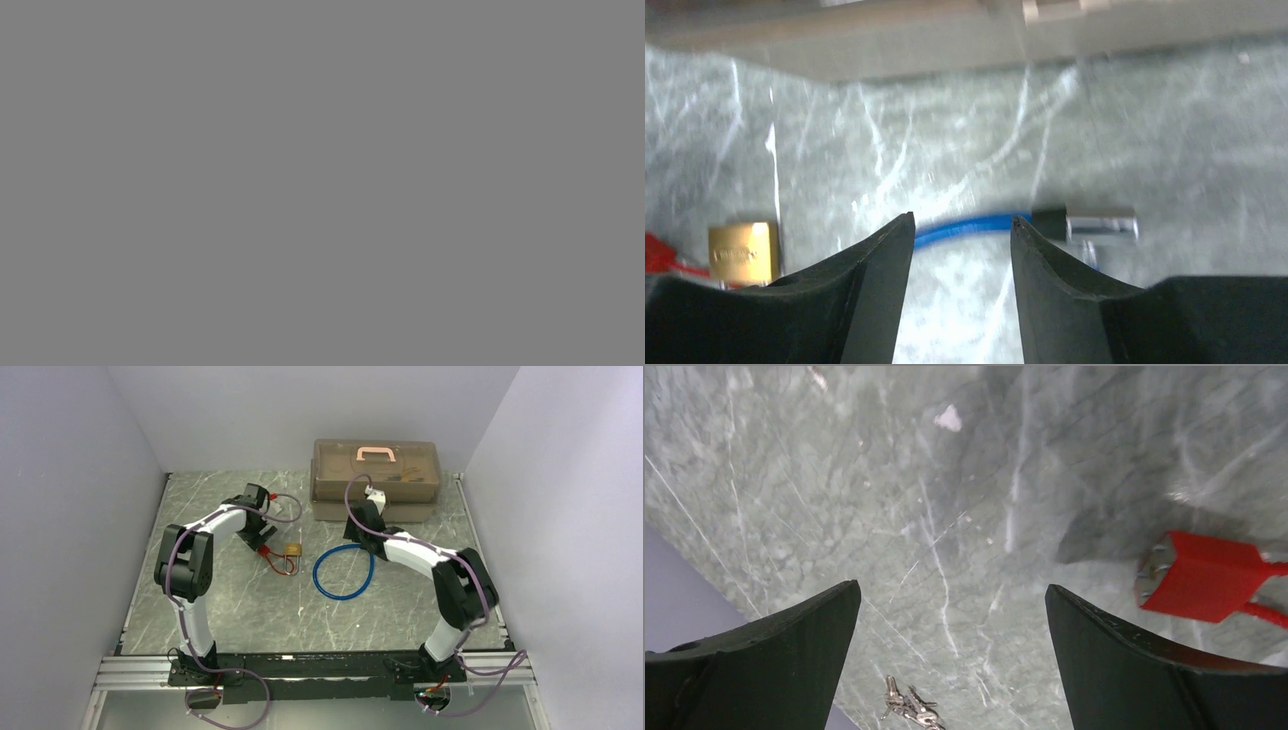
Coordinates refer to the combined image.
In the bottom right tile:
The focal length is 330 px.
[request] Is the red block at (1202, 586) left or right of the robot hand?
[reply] Right
